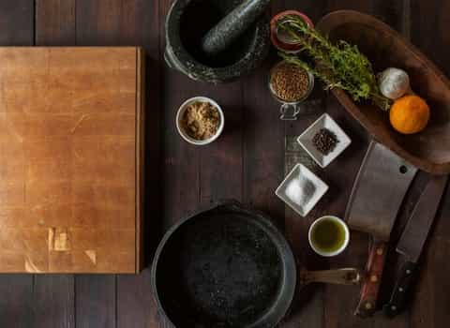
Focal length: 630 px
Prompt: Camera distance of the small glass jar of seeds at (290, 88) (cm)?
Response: about 114.0 cm

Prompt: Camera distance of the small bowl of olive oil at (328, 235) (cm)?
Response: about 116.4 cm

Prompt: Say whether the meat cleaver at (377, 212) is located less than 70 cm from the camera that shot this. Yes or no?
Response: no

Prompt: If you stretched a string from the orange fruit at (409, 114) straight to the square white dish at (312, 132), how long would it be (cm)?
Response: about 17.4 cm

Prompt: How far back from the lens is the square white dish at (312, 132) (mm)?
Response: about 1160 mm

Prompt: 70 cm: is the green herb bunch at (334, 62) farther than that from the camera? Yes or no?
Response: yes

